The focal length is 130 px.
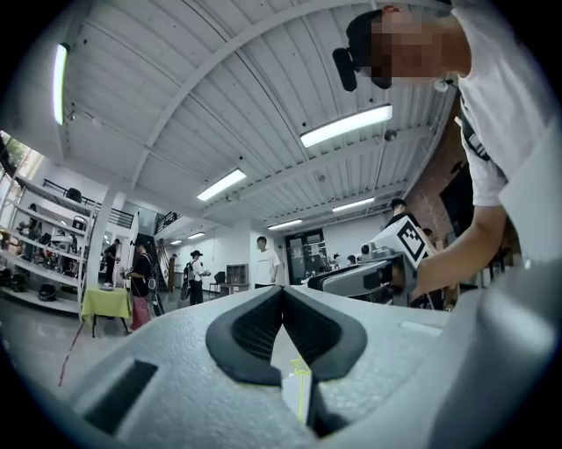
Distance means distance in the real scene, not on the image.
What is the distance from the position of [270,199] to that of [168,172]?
8.333ft

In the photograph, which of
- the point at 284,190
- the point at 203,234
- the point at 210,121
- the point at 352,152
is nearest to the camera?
the point at 210,121

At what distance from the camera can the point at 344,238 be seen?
473.2 cm

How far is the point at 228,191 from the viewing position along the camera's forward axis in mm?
3042

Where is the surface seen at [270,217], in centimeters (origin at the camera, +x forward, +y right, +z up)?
(467.3, -41.6, 20.2)

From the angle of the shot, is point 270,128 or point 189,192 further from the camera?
point 189,192

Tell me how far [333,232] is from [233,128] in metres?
4.57

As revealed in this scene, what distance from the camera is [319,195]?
365.1 cm

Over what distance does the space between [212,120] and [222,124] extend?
6.35 inches

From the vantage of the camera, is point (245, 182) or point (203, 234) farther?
point (203, 234)

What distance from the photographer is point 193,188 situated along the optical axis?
2717 millimetres

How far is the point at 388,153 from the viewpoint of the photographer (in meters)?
2.21

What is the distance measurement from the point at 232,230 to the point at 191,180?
7.704 ft

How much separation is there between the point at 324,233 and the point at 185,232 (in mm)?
5595

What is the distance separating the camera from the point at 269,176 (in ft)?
8.95

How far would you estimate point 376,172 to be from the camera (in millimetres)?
2759

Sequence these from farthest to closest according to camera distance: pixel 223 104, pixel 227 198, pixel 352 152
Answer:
pixel 227 198, pixel 352 152, pixel 223 104

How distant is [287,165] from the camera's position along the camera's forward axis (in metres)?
2.46

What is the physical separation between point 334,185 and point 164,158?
366.7 cm

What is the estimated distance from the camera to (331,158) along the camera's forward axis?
2173 mm

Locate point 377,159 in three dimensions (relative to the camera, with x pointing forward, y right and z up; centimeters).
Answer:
(234.9, 206.6, 138.2)

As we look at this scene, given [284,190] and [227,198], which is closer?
[227,198]

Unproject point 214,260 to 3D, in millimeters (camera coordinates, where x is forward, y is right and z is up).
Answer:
(4474, -2460, -1375)
